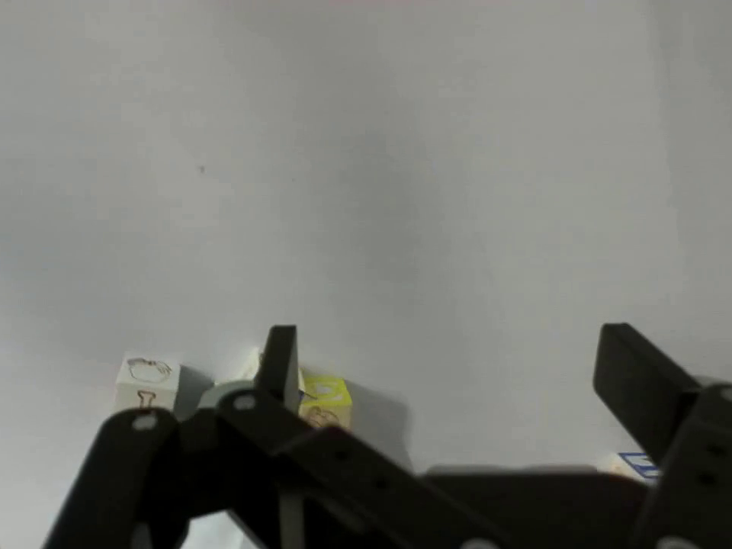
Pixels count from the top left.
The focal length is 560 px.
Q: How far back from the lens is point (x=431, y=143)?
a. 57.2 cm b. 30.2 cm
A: b
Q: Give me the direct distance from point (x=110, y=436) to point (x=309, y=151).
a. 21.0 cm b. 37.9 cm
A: a
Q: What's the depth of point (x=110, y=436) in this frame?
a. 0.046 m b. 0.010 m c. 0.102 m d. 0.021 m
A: c
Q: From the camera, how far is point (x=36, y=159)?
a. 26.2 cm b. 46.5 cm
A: a
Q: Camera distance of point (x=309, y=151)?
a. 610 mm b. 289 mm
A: b
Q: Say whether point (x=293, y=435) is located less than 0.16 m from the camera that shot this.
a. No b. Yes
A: b
